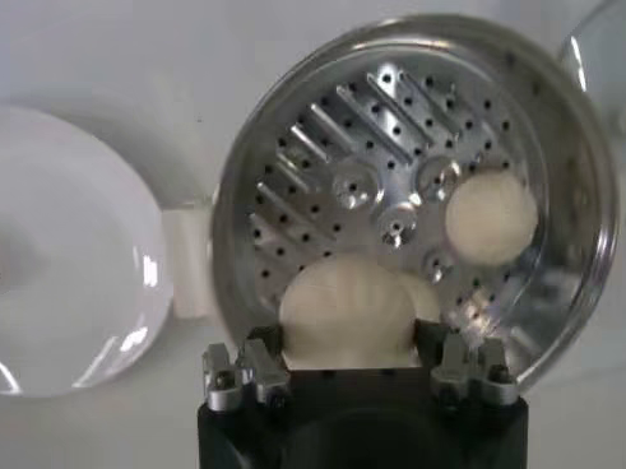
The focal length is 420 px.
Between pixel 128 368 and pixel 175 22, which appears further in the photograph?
pixel 128 368

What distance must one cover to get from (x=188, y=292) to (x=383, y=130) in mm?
195

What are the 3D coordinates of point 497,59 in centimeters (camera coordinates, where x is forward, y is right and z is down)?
(29.2, 13.2, -12.5)

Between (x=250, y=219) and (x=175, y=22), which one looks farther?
(x=175, y=22)

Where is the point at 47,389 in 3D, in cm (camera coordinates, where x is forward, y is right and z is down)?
(50.7, -31.2, 18.2)

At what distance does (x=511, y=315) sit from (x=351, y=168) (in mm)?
198

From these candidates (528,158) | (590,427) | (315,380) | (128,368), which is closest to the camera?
(315,380)

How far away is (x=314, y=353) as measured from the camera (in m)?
0.230

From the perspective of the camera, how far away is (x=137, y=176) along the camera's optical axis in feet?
1.473

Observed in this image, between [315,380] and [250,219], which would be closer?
[315,380]

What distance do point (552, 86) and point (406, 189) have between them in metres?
0.129

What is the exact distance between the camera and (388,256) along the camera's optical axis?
1.182 feet

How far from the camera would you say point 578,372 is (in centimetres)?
60.4

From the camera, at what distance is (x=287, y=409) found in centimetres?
14.6

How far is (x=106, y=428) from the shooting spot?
0.545 metres

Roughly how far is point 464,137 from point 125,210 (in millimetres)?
358

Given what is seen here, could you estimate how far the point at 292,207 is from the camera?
34.6 cm

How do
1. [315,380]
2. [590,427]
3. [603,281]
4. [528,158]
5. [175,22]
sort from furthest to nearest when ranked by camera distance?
1. [590,427]
2. [175,22]
3. [528,158]
4. [603,281]
5. [315,380]

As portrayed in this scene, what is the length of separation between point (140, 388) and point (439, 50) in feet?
1.663

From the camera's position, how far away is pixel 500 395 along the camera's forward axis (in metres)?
0.146

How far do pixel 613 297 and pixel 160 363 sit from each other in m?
0.634

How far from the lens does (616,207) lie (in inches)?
11.62

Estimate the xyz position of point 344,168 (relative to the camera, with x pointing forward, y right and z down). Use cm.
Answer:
(34.2, 2.6, -5.3)
